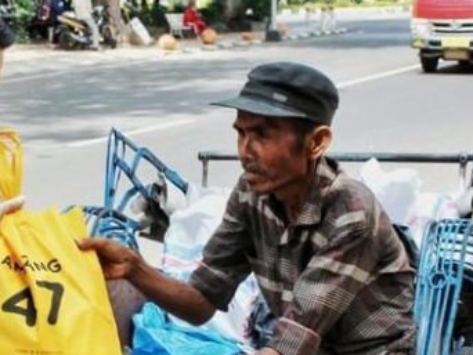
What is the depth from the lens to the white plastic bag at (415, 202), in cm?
429.7
